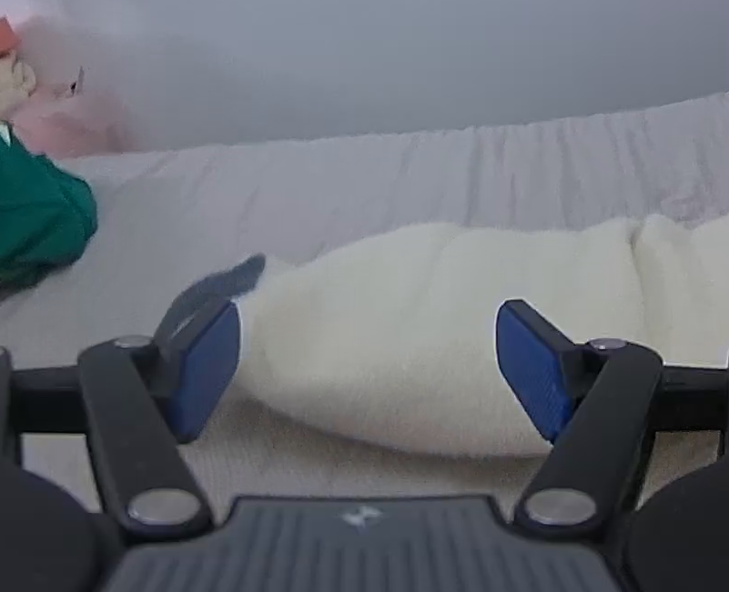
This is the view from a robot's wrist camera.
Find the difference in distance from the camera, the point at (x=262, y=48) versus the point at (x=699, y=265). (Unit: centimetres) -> About 131.5 cm.
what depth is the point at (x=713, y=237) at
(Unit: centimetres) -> About 38.2 cm.
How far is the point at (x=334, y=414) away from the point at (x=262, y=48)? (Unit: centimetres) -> About 150.9 cm.
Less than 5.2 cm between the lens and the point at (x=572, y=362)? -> No.
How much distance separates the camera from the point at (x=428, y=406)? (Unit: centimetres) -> About 34.9 cm.
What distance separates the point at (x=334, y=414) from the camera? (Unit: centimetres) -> About 37.0 cm.
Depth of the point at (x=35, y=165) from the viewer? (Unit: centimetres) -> About 75.3 cm.
